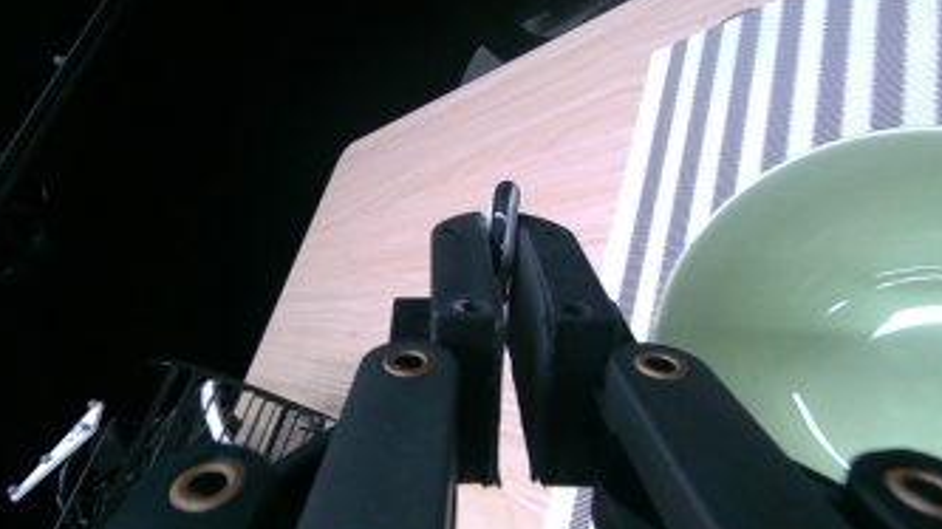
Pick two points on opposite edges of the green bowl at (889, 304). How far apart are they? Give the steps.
Real span ≈ 10.7 cm
Edges: (844, 142), (844, 471)
Apparent span = 471 - 142 = 329 px
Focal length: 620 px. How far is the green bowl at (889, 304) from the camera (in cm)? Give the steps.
Distance from the camera = focal length · real span / apparent span = 620 · 10.7 / 329 = 20.2 cm
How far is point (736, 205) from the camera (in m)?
0.208
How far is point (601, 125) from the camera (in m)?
0.403
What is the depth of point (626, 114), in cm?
38.8
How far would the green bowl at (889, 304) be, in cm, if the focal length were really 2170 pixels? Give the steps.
Distance from the camera = focal length · real span / apparent span = 2170 · 10.7 / 329 = 70.6 cm
